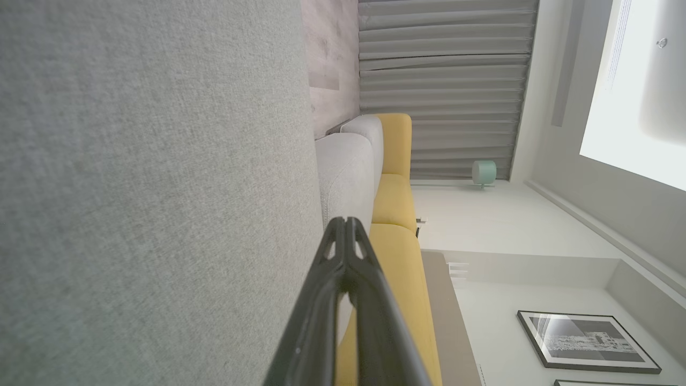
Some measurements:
Range to pixel [51, 217]? I need it in millimeters.
84 mm.

